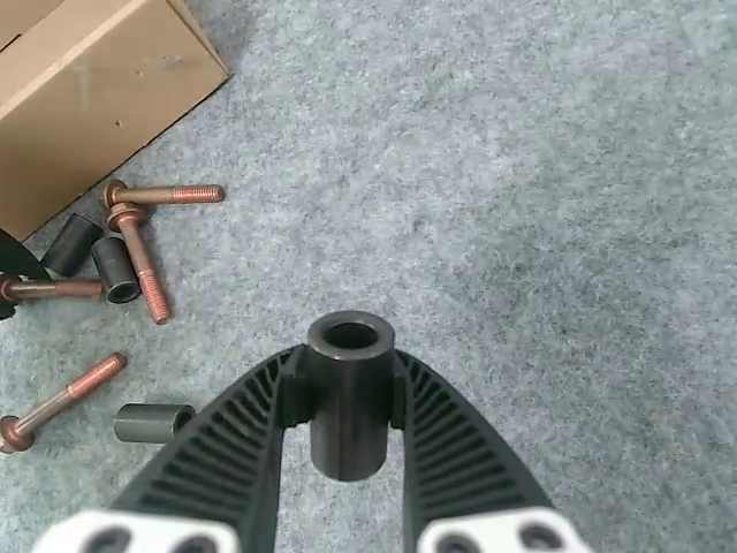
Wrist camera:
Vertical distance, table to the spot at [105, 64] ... 5.6 centimetres
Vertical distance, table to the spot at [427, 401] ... 11.2 centimetres
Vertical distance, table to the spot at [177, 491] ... 14.6 centimetres
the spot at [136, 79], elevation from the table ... 3.8 centimetres
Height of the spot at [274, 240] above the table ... 0.0 centimetres
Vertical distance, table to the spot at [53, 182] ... 2.0 centimetres
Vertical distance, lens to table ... 22.2 centimetres
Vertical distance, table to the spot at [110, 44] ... 6.2 centimetres
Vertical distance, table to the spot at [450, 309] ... 0.0 centimetres
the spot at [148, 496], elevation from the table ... 14.9 centimetres
